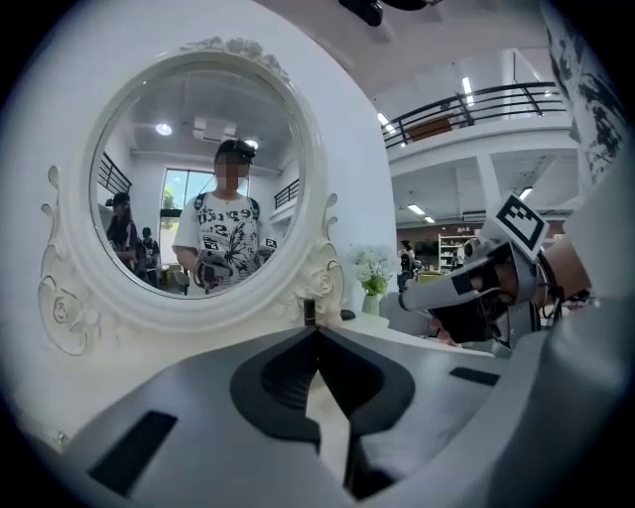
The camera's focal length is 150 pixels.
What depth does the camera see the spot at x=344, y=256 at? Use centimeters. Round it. 45 cm
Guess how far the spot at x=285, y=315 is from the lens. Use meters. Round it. 0.30 m
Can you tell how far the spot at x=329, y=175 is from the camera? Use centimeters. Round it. 42 cm
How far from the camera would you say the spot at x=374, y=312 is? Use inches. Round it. 17 in
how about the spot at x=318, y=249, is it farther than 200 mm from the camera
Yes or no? yes
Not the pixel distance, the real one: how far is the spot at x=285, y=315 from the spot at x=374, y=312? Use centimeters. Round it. 28 cm
